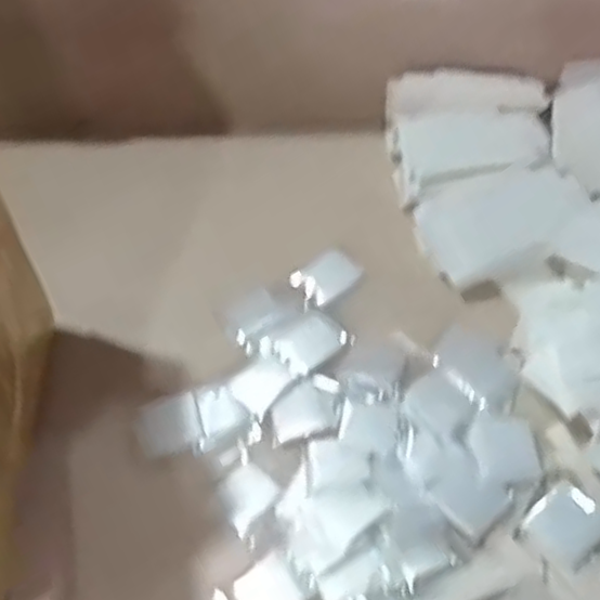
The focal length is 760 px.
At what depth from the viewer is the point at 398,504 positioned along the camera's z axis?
1.551ft

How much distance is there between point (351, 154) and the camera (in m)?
0.717

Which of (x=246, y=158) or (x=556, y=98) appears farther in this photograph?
(x=246, y=158)

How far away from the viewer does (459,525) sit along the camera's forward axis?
1.522ft

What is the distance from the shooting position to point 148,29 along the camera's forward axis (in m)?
0.648

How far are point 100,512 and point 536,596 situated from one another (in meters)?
0.274

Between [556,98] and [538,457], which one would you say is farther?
[556,98]

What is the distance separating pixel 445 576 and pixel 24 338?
30.5 centimetres

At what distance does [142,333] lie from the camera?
0.807m

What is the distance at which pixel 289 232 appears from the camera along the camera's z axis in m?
0.774

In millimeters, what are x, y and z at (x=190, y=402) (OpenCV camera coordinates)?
(-77, 72, 538)

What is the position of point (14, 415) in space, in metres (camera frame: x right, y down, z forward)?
(-0.172, 0.070, 0.468)

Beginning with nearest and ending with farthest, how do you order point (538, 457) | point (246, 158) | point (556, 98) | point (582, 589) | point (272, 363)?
point (582, 589) < point (538, 457) < point (272, 363) < point (556, 98) < point (246, 158)

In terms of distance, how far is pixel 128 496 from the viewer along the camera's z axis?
50.7cm

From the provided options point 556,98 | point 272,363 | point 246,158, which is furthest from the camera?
point 246,158

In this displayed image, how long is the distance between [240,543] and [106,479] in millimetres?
103

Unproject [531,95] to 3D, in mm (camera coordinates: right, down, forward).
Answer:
(190, -168, 613)

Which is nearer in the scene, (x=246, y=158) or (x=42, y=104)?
(x=42, y=104)

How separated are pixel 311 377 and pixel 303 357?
0.029 metres

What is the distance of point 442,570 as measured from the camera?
17.91 inches

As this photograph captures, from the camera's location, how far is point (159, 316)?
31.84 inches

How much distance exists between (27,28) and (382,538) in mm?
498

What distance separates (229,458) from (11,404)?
143 millimetres
